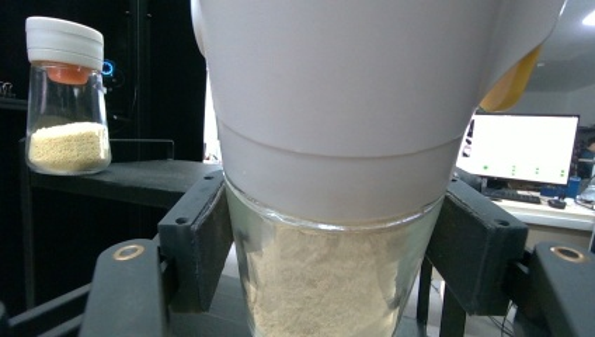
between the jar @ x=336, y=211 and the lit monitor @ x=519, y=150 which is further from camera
the lit monitor

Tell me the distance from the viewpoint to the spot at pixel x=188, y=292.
approximately 75 mm

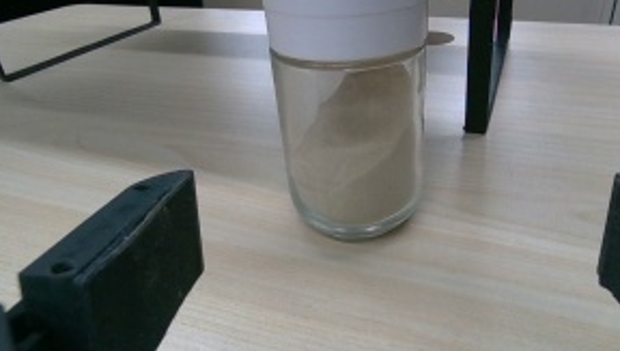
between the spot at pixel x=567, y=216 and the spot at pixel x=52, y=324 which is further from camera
the spot at pixel x=567, y=216

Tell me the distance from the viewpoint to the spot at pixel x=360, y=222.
approximately 235 mm

